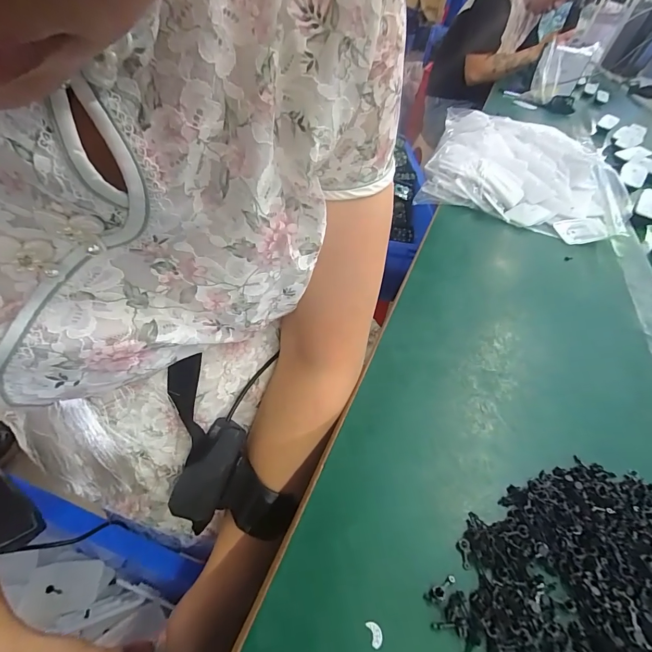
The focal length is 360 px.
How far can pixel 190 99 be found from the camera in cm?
14.3

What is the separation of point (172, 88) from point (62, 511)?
372 mm

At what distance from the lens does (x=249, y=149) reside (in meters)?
0.162

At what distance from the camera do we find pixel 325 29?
0.527 feet

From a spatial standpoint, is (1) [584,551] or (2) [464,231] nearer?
(1) [584,551]

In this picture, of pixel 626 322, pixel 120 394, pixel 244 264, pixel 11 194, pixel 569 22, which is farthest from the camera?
pixel 569 22

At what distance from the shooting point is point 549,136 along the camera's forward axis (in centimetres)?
59.9

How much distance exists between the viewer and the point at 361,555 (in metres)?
0.462

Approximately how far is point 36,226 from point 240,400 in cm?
17.8

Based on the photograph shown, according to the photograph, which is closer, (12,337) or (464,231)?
(12,337)

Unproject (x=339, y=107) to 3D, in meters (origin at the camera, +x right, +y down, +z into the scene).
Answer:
(0.006, -0.103, 0.171)

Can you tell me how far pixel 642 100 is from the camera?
143.9 centimetres

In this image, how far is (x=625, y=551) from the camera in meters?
0.212

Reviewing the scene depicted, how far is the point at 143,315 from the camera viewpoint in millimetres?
199

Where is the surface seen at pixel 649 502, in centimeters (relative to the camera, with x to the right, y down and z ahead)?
(21.0, 11.5, 23.7)

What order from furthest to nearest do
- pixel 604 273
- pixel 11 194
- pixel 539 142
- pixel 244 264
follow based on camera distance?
pixel 539 142, pixel 604 273, pixel 244 264, pixel 11 194

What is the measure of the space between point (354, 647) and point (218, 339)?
39.1cm

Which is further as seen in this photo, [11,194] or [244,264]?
[244,264]

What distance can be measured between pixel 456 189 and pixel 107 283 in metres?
0.490

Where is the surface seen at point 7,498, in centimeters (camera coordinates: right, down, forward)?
(-24.3, 13.2, 27.8)

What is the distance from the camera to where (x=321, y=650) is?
40.4cm

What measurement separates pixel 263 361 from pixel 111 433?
12.3 centimetres

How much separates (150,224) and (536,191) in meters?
0.559
